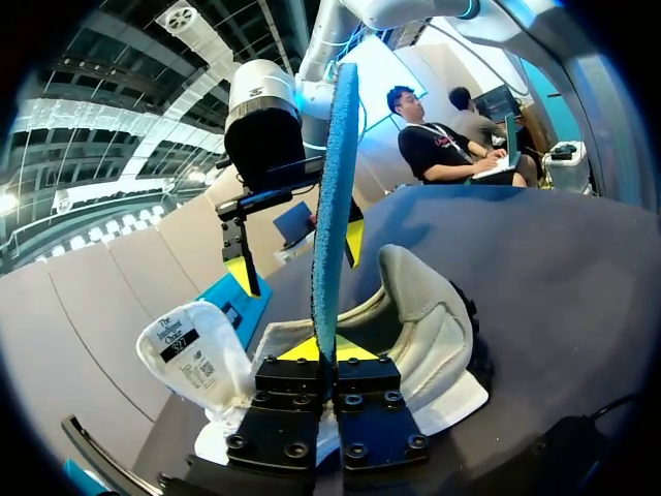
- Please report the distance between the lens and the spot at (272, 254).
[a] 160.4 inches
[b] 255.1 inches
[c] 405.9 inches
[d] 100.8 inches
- [d] 100.8 inches
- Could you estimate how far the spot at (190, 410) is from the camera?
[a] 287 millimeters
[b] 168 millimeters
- [a] 287 millimeters
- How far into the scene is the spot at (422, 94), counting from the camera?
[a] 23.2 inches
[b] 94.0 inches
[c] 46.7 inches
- [c] 46.7 inches
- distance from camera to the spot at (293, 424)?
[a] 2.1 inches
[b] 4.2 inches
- [a] 2.1 inches
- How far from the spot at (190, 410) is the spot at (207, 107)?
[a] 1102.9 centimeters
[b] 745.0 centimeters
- [b] 745.0 centimeters
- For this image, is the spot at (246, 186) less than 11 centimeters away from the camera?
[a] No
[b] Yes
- [a] No
